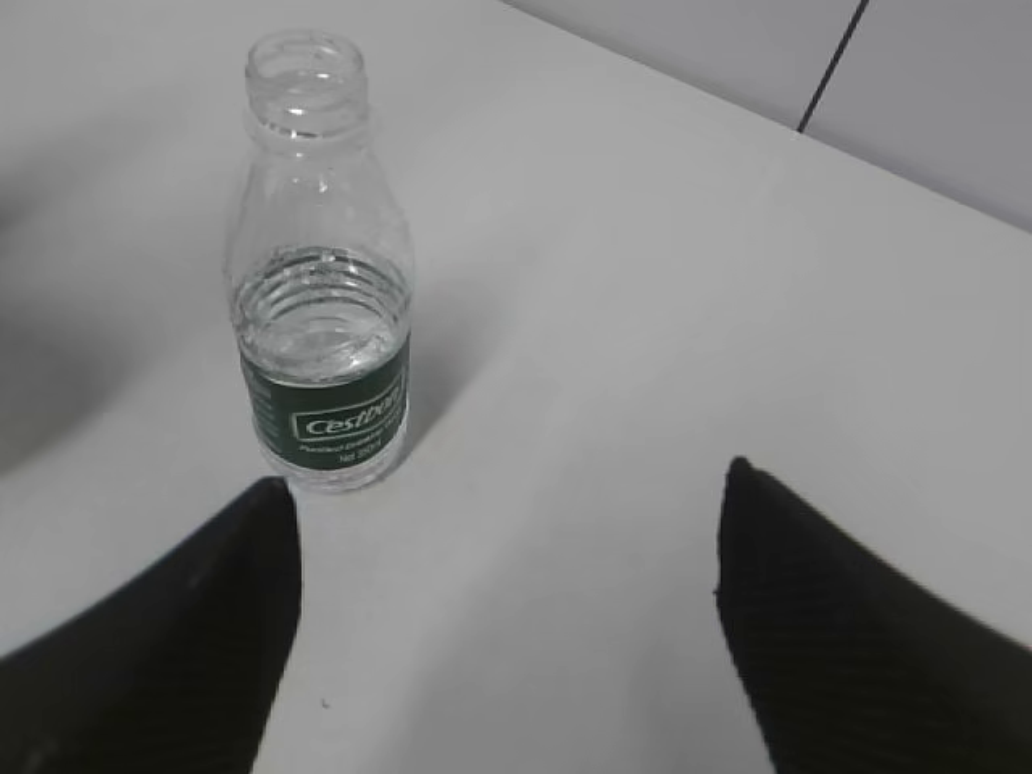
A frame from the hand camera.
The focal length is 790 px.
(1) With the gripper opened to 7.6 centimetres, will the bottle fit between the fingers?
Solution: Yes
